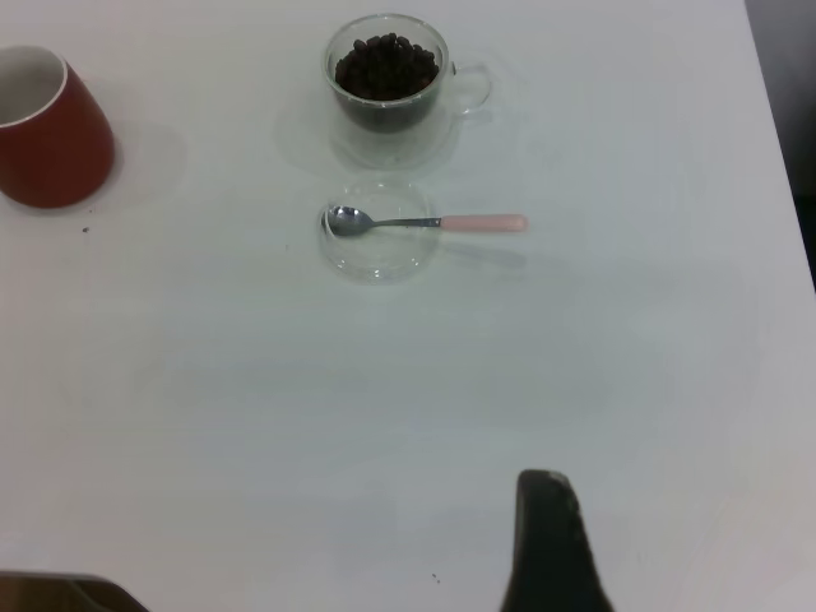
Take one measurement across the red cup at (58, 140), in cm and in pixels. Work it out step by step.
Actual span ≈ 10.4 cm
Edge pixels: (58, 55), (58, 208)
Apparent span = 208 − 55 = 153 px
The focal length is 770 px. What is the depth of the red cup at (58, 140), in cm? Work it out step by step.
Distance = focal length × actual span / apparent span = 770 × 10.4 / 153 = 52.3 cm
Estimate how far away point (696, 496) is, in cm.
45.9
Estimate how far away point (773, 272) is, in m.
0.53
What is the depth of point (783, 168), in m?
0.57
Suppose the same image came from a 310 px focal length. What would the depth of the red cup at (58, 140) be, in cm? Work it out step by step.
Distance = focal length × actual span / apparent span = 310 × 10.4 / 153 = 21.1 cm
